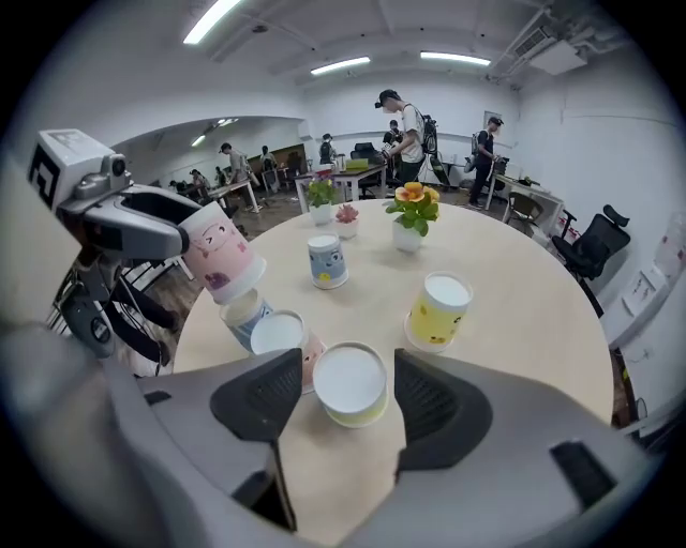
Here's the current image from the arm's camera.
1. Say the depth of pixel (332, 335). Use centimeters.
around 21.9 centimetres
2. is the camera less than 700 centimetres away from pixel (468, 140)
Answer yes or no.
yes
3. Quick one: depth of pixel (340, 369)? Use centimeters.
around 10.7 centimetres
